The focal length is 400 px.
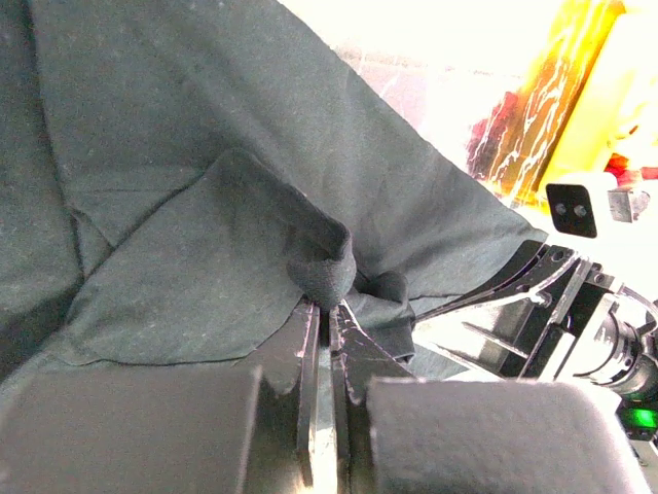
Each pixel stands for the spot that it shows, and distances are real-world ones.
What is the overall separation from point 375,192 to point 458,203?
0.12 metres

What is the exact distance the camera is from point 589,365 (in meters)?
0.27

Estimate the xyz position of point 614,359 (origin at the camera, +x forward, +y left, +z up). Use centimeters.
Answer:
(27.1, -19.4, -7.5)

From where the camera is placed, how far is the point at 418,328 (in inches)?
10.39

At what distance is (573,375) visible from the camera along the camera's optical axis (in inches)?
10.61

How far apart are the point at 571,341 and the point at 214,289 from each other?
0.733 ft

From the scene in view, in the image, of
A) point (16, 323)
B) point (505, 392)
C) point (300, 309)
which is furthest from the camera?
point (16, 323)

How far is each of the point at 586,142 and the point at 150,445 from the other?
56.0 cm

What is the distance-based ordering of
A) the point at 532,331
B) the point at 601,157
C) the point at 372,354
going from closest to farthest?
the point at 372,354 < the point at 532,331 < the point at 601,157

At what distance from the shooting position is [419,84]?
0.885 feet

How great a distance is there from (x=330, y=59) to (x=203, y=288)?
0.424 ft

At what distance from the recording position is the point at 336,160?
0.746 feet

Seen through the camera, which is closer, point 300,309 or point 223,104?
point 300,309

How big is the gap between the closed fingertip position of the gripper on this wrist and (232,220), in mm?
62

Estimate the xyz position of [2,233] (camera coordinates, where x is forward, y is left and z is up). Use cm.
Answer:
(13.9, 11.5, 0.6)

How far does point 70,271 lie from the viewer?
0.16 m

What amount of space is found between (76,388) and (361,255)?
25.4cm

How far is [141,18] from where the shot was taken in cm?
14.2

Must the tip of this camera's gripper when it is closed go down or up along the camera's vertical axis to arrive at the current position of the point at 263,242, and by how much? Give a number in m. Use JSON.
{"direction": "up", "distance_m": 0.023}

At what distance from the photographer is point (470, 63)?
30.0 centimetres

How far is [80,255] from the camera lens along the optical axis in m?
0.16

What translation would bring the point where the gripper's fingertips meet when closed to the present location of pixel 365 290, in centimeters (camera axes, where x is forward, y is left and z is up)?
(15.1, -2.8, -1.1)

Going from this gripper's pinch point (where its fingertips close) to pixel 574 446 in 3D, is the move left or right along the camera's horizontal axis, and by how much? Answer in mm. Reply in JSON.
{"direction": "right", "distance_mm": 21}

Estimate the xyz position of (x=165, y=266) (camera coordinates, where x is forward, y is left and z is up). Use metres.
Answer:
(0.179, 0.074, -0.007)

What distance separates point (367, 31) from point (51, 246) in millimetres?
187

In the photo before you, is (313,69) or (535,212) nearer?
(313,69)
